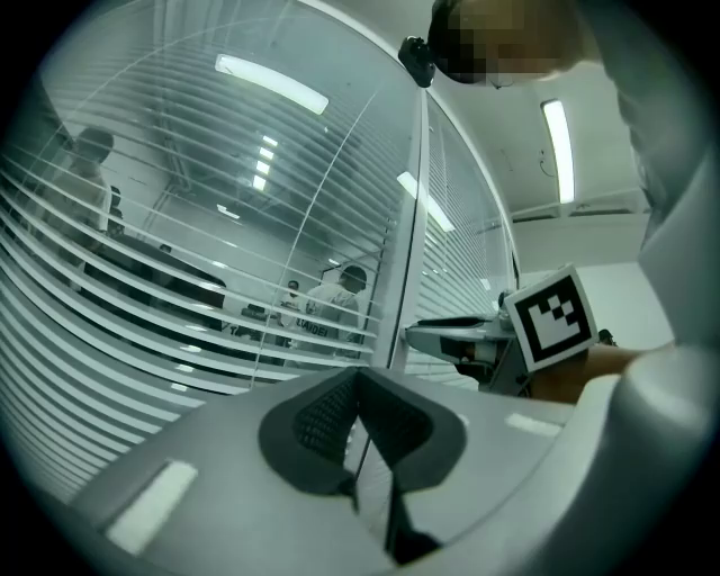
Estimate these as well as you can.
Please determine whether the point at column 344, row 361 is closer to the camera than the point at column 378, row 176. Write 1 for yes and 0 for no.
1
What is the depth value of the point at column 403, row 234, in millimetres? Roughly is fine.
282
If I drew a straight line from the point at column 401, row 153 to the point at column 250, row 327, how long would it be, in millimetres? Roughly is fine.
439
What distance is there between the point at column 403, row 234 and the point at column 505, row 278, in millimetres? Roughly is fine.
1302
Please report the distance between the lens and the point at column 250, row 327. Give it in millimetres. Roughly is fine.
148
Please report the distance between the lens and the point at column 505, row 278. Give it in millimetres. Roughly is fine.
1073
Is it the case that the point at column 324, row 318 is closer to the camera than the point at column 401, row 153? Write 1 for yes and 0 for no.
1
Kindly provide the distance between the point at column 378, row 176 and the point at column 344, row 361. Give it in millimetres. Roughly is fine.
312
